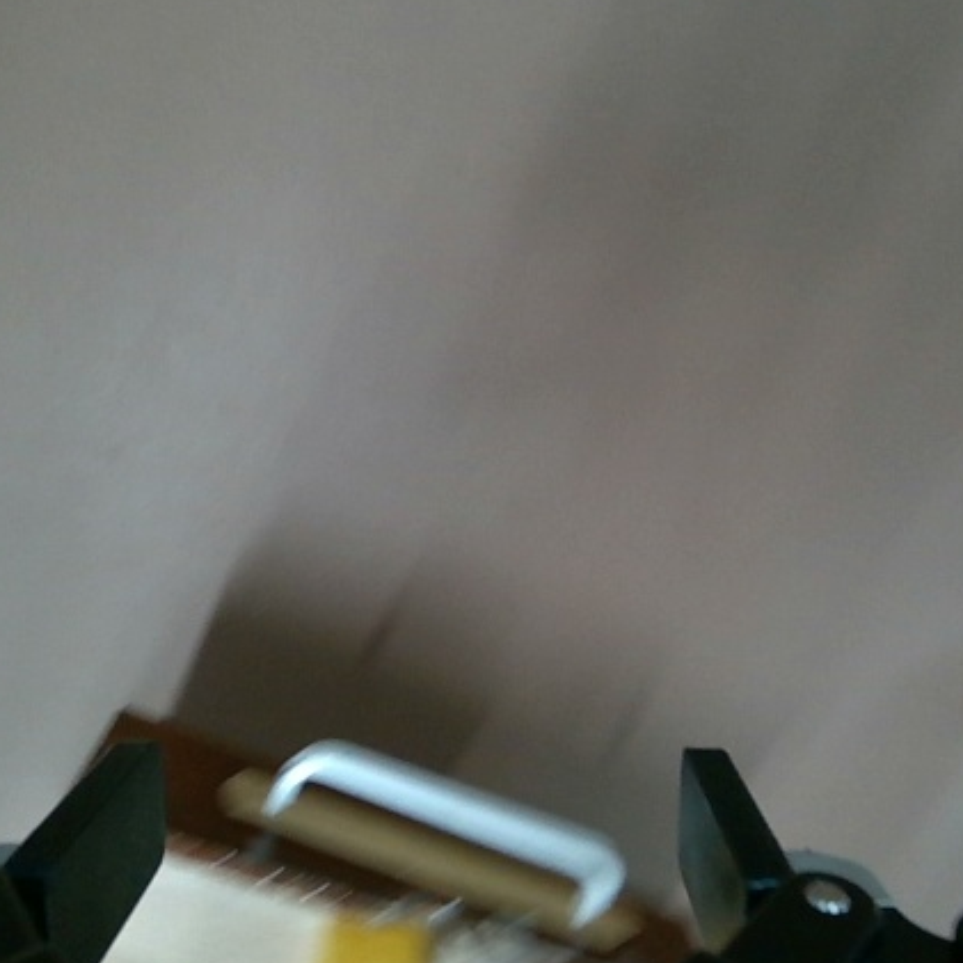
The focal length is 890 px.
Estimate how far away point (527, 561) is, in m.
0.522
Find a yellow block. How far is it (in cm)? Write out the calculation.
Pixel: (373, 959)
Opposite edges: (325, 956), (428, 956)
Span in the image = 428 - 325 = 103 px
Actual span: about 5.0 cm
Distance = focal length * actual span / span in the image = 890 * 5.0 / 103 = 43.2 cm
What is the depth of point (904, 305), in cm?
49.5
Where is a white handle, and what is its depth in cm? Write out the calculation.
Pixel: (449, 806)
Opposite edges: (279, 769), (619, 891)
Span in the image = sqrt((619 - 279)^2 + (891 - 769)^2) = 361 px
Actual span: about 16.7 cm
Distance = focal length * actual span / span in the image = 890 * 16.7 / 361 = 41.2 cm
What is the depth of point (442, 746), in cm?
55.2
